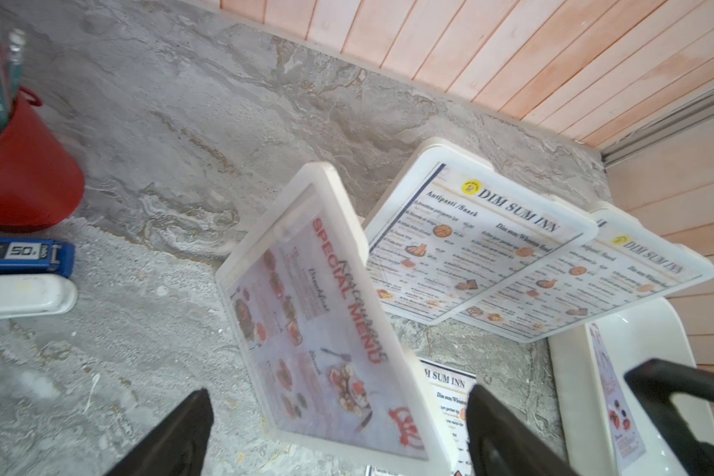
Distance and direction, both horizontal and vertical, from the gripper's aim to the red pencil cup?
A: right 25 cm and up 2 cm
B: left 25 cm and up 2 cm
B: left 25 cm and up 2 cm

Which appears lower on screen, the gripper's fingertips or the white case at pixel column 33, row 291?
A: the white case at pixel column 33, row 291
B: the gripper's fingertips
B: the gripper's fingertips

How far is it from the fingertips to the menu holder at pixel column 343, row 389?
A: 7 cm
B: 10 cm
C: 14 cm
B: 10 cm

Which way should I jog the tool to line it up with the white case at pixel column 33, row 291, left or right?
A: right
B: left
B: left

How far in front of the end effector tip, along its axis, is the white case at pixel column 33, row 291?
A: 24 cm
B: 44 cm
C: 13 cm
C: 13 cm

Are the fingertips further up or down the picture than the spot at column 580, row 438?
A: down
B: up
B: up

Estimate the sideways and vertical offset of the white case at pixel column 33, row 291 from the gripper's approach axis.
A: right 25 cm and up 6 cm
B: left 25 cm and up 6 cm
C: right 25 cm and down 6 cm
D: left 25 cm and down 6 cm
D: left 25 cm and down 6 cm

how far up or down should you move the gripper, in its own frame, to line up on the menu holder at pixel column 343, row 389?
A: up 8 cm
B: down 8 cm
B: down 8 cm

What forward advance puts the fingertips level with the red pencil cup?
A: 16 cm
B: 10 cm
A: 16 cm

